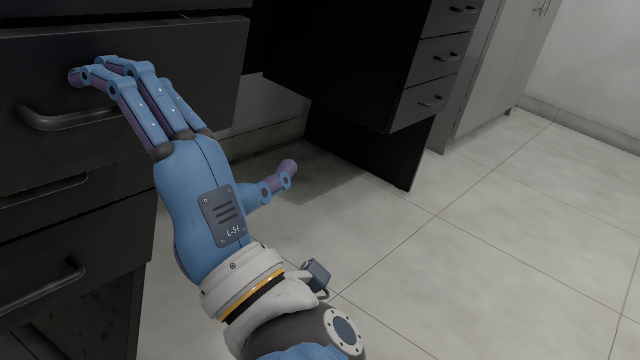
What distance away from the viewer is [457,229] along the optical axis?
176.0cm

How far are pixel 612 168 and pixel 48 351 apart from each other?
2.55 metres

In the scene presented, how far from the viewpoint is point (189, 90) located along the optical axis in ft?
1.79

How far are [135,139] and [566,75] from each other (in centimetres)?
297.5

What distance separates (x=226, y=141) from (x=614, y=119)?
7.332 ft

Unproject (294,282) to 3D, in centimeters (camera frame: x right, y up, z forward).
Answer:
(-1.8, -7.1, 37.9)

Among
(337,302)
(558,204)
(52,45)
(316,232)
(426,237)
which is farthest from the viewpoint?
(558,204)

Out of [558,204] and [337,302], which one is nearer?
[337,302]

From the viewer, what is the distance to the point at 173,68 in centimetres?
51.3

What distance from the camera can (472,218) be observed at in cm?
185.0

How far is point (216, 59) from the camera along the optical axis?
0.56m

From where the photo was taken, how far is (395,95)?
4.644ft

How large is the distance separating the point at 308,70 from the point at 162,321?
2.583 ft

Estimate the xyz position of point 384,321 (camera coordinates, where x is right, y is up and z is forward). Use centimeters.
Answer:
(15.3, -33.5, 129.1)

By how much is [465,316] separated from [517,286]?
0.867 feet

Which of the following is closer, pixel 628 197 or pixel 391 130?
pixel 391 130

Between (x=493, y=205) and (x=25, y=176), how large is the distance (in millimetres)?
1771

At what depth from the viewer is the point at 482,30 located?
2042mm

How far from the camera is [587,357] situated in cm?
135.0

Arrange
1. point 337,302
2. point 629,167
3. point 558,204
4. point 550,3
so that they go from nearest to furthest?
point 337,302, point 558,204, point 550,3, point 629,167

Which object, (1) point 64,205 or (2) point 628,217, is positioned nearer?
(1) point 64,205

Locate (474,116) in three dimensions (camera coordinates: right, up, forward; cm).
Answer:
(66.0, 27.1, 233.0)

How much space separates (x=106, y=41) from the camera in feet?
1.44
